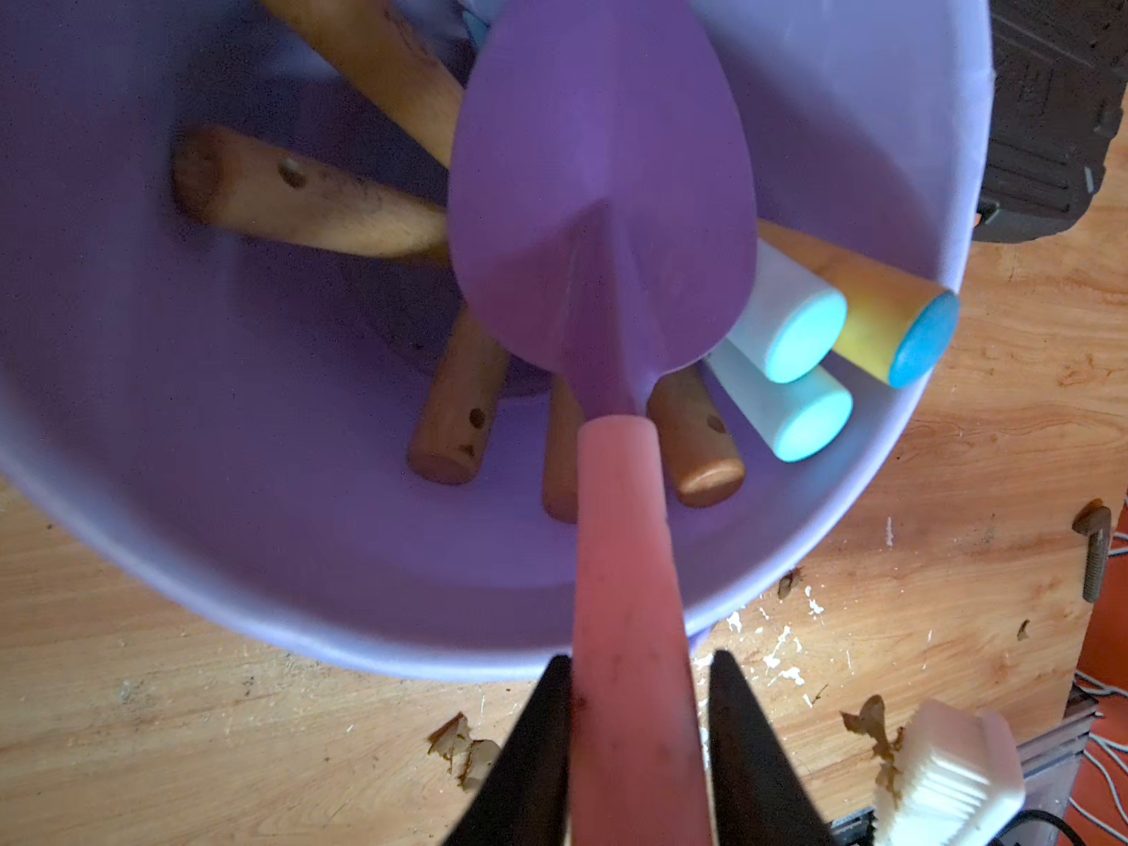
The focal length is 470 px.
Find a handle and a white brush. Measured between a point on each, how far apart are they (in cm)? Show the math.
Handle: at (638, 782), depth: about 6.4 cm
White brush: at (948, 791), depth: about 17.9 cm
Gap in the image plane: about 14.8 cm
Depth gap = 17.9 - 6.4 = 11.5 cm
Total distance = sqrt(gap in the image plane^2 + depth gap^2) = sqrt(14.8^2 + 11.5^2) = 18.7 cm
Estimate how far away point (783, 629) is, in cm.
39.1
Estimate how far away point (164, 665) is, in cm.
23.6
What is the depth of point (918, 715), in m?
0.196
